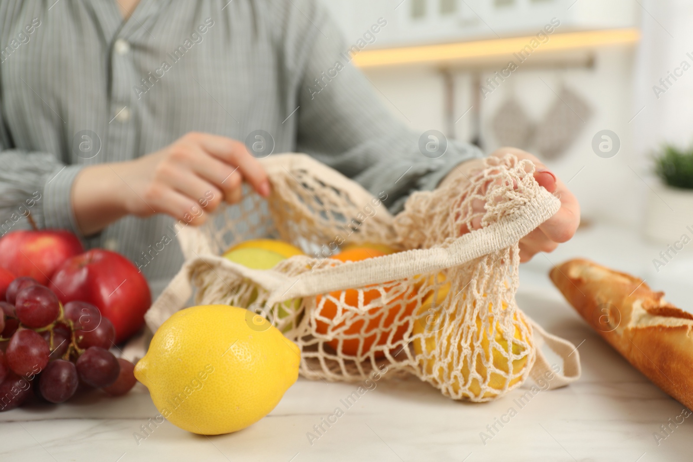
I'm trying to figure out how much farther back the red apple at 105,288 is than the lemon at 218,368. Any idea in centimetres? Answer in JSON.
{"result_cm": 11.9}
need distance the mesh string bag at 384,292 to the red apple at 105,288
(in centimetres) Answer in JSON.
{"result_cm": 20.6}
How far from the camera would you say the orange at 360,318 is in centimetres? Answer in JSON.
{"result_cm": 47.1}
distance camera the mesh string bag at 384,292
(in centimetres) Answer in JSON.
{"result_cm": 46.6}
